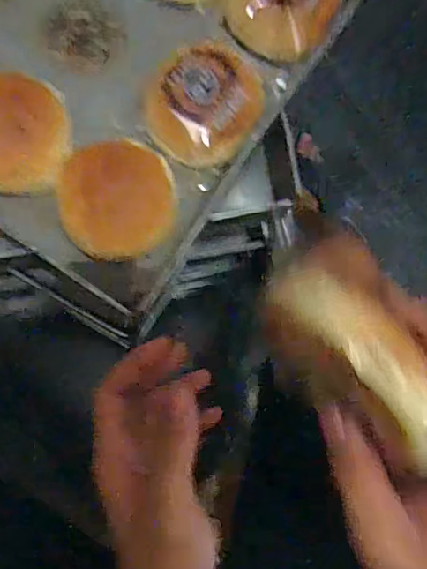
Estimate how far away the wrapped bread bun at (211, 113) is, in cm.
44.6
